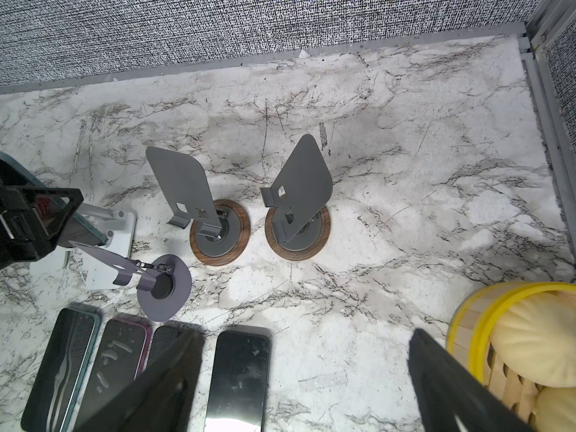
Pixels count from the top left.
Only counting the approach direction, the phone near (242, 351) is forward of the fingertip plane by 5.3 inches.
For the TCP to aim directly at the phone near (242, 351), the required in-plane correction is 3.2 inches to the left and 7.8 inches down.
